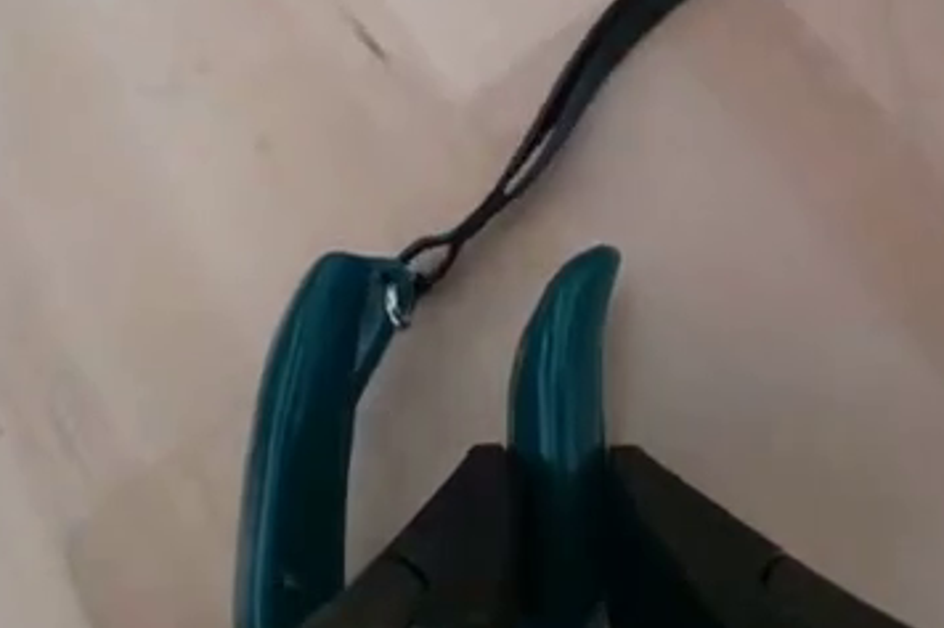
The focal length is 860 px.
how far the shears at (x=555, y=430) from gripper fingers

0.9 centimetres

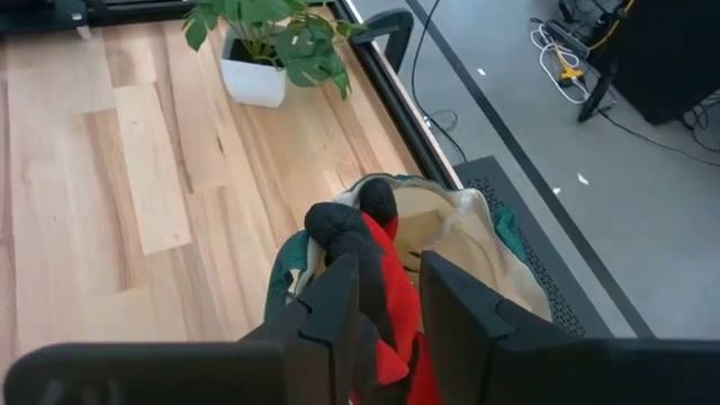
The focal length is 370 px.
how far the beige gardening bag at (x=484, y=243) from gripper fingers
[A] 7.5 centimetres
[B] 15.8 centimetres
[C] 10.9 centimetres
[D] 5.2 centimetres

B

